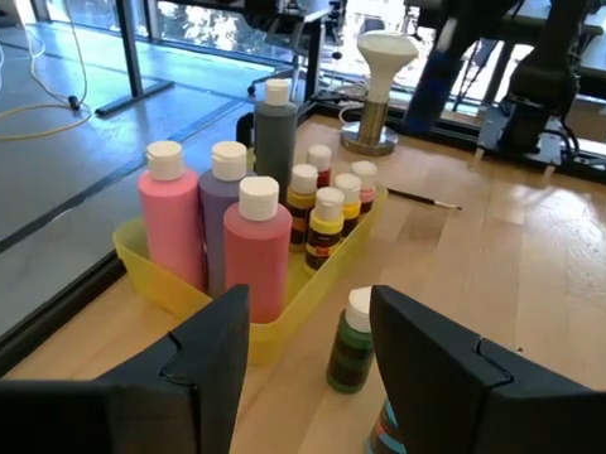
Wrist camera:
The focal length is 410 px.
farther target (the point at (25, 22), the point at (201, 76)) - the point at (25, 22)
depth at the point at (111, 325) - 14.5 inches
measured depth of the point at (116, 133) - 95.5 inches
depth reading for the point at (385, 192) - 19.1 inches
